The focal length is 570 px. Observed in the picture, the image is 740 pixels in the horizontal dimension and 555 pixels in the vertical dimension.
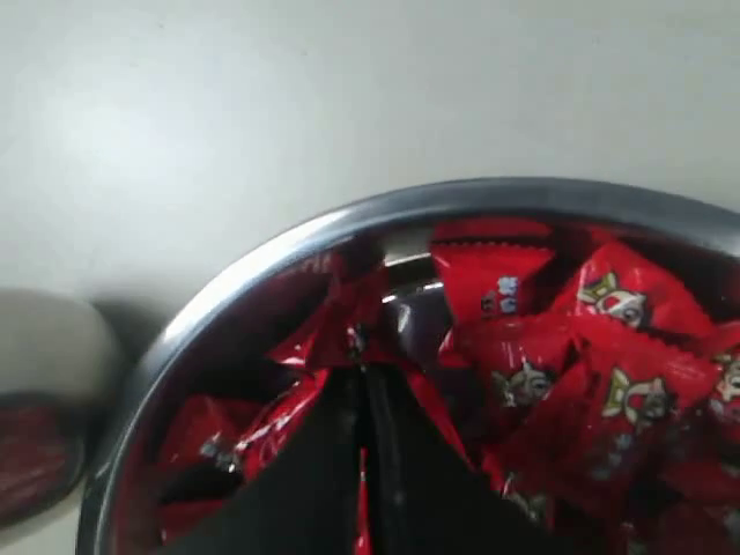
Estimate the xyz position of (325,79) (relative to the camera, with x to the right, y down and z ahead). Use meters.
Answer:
(-0.012, -0.051, 0.167)

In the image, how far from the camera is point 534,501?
0.126 metres

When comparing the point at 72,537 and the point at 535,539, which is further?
the point at 72,537

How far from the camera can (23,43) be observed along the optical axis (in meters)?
0.200

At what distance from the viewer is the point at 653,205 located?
0.360 ft

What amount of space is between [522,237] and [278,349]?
72 millimetres

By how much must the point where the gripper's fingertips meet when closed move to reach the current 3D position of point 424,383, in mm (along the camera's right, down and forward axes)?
(15, 1, 25)

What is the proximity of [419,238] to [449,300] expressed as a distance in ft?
0.054

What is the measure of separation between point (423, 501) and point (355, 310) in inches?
3.13

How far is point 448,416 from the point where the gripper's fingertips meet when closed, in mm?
32

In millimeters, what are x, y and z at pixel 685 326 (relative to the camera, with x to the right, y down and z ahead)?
(66, 15, 120)

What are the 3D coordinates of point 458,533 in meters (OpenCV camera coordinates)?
(0.010, 0.030, 0.062)

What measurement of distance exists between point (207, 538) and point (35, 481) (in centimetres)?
11.1

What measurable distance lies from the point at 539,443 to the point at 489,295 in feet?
0.113

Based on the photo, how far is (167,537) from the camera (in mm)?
168

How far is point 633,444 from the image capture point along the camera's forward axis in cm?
12.1

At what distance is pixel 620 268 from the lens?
0.404 ft

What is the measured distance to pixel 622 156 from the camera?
0.473 feet

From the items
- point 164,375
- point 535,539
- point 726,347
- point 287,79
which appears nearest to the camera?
point 535,539

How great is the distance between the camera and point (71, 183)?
0.198 metres

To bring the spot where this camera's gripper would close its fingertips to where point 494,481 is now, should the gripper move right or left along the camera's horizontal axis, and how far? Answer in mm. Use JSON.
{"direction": "right", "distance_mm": 29}

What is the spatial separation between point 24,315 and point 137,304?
3.9 cm

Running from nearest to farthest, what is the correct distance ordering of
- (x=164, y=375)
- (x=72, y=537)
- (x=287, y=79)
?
(x=164, y=375)
(x=287, y=79)
(x=72, y=537)

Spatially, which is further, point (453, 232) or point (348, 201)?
point (348, 201)

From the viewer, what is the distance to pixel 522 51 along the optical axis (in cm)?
15.0

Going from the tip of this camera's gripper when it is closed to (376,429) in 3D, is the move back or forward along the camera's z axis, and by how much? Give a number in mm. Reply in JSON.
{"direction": "back", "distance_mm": 30}
